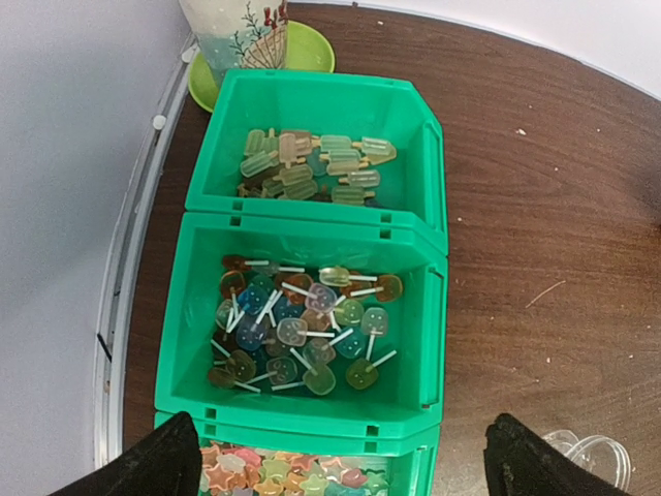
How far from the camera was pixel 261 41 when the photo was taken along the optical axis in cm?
24.2

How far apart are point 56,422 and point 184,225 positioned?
226 millimetres

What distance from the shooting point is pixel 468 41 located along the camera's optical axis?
36.4 centimetres

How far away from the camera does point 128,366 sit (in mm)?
245

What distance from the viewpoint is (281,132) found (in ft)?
0.95

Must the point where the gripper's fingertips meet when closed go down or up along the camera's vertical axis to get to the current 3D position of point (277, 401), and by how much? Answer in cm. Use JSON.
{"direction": "down", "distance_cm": 4.0}

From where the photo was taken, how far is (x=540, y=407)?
25.5 centimetres

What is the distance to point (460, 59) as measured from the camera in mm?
352

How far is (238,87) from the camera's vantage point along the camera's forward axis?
0.774 feet

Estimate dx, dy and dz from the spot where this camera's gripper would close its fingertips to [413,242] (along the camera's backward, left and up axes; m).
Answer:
(-0.113, -0.043, 0.062)

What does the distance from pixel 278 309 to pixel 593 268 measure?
1.017 feet

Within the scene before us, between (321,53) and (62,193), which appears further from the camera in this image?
(321,53)

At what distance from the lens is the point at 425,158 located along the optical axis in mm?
259

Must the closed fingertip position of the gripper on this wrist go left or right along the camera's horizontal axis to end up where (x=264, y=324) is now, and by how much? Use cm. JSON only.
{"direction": "left", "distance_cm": 5.6}

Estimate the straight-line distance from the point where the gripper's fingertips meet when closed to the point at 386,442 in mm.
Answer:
95

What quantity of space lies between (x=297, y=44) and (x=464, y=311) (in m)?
0.32

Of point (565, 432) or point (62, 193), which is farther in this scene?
point (565, 432)

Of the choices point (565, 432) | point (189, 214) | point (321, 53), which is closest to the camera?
point (189, 214)

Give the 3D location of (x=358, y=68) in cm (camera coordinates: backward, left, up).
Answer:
(-33.6, -2.1, 20.3)

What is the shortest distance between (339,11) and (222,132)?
277mm

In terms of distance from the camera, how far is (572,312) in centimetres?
27.9

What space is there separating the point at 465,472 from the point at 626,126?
48.9cm

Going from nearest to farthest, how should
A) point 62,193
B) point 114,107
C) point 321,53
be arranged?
point 62,193
point 114,107
point 321,53

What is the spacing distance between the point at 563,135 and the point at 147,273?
0.46 metres

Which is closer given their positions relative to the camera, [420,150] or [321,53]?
[420,150]

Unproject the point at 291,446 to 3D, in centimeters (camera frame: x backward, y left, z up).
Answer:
(-16.8, 2.6, -10.2)

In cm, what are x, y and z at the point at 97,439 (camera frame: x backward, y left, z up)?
(-26.2, 24.7, -18.5)
